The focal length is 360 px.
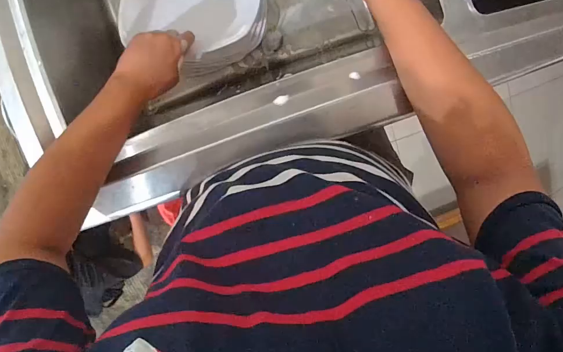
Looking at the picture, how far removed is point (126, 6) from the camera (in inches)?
20.01

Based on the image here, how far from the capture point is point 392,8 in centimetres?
32.5

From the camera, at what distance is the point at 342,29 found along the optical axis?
647 mm

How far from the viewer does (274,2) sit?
24.60 inches

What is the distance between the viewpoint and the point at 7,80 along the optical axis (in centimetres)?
35.6

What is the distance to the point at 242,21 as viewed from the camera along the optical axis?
0.52 m

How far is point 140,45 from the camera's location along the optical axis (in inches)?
16.22

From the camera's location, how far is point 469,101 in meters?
0.31
